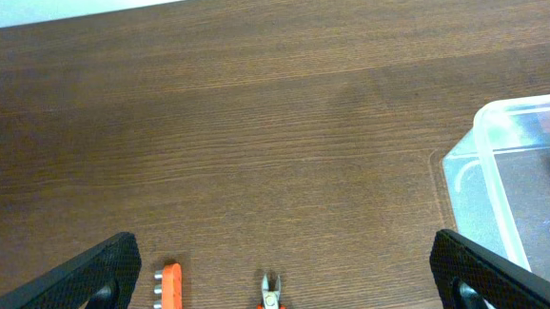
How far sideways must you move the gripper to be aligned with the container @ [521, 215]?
Right by 216 millimetres

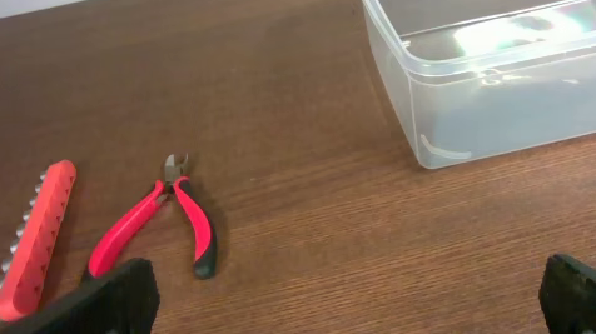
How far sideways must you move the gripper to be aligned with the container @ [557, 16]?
Right by 197 millimetres

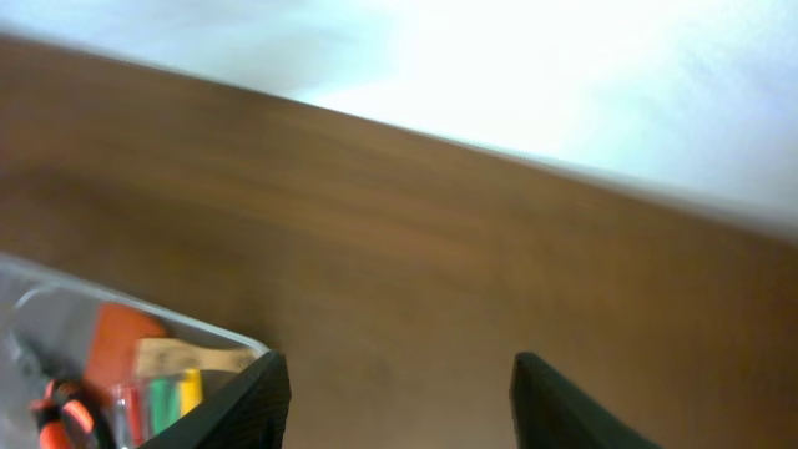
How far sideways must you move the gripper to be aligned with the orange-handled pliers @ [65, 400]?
Left by 312 millimetres

